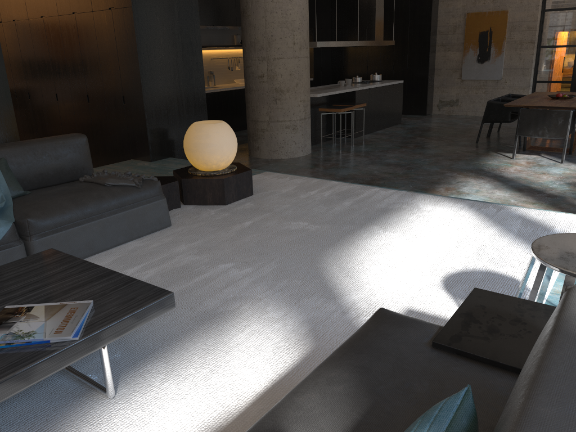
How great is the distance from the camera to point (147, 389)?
1.90 meters

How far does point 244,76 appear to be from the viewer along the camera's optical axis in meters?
8.04

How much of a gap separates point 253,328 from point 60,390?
2.71 feet

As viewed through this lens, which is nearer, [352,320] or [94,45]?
[352,320]

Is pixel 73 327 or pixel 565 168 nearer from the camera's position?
pixel 73 327

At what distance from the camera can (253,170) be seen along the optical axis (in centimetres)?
536

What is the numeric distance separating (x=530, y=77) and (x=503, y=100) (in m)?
2.94

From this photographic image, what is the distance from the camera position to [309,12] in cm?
1243

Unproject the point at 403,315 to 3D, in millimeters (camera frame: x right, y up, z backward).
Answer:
(378, -328, -1638)

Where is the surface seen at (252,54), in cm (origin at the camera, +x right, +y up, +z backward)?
(-54, 249, -771)

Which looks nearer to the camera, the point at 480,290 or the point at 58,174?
the point at 480,290

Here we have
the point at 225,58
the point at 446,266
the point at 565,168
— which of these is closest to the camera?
the point at 446,266

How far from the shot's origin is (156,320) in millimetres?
2378

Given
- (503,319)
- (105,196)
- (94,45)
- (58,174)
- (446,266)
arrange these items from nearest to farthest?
1. (503,319)
2. (446,266)
3. (105,196)
4. (58,174)
5. (94,45)

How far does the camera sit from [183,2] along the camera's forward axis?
597cm

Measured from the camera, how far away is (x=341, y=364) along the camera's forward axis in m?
1.40

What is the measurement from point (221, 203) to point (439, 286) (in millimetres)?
2076

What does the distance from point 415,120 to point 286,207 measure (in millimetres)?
8635

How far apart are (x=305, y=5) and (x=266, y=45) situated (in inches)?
34.2

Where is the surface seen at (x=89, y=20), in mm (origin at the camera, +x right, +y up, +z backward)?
(-2350, 2316, -5911)

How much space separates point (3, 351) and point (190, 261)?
4.84ft

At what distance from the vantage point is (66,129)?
6856 millimetres

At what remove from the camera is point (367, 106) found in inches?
388
